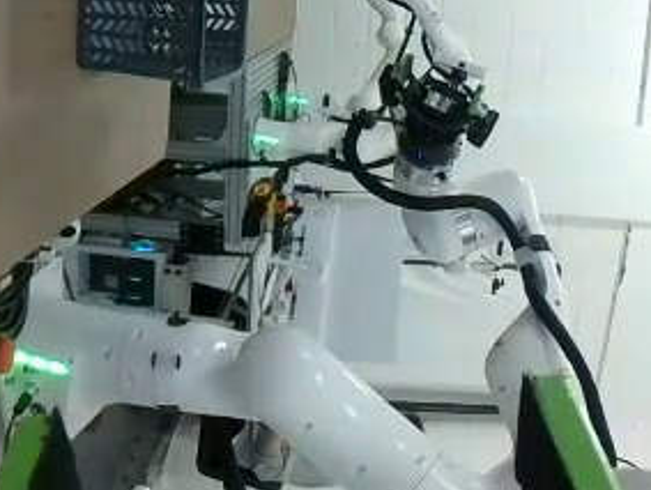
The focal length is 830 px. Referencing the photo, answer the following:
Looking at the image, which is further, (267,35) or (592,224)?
(592,224)

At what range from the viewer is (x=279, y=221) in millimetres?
2997

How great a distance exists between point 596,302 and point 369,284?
2.227m

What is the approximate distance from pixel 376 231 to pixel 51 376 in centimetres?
205.2

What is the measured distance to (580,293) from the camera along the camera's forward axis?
4.585 m

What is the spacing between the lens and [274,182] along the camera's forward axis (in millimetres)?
2860

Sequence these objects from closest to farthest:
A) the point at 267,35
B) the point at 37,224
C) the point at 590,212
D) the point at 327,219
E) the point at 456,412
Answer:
the point at 37,224
the point at 267,35
the point at 327,219
the point at 590,212
the point at 456,412

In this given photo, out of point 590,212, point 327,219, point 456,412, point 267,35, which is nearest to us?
point 267,35

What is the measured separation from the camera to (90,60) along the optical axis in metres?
0.765

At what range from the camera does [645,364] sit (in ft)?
15.210

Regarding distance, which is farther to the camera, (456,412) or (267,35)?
(456,412)

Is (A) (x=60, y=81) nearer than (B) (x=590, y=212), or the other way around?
(A) (x=60, y=81)

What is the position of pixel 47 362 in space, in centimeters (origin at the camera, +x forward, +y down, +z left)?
(94.3, 14.3, 32.8)

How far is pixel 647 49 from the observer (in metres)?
4.213

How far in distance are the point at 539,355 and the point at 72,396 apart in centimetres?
59.3

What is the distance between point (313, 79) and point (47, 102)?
3.651 meters

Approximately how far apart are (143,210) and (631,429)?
3.271 meters

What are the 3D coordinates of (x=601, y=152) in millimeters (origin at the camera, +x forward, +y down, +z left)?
(4389, -489, -1524)

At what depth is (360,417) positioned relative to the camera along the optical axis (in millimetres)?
900

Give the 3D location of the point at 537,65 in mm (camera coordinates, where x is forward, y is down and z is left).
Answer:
(4326, -956, -1154)

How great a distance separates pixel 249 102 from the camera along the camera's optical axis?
2.586 m

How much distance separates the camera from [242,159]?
8.375 ft

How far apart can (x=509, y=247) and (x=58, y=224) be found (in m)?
0.622
